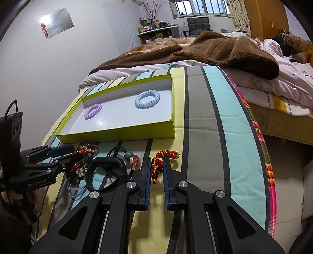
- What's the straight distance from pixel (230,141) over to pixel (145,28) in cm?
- 270.7 centimeters
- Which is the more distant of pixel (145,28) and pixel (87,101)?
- pixel (145,28)
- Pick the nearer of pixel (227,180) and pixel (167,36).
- pixel (227,180)
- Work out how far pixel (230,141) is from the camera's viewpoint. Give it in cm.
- 13.8 centimeters
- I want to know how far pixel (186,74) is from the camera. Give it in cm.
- 29.6 centimeters
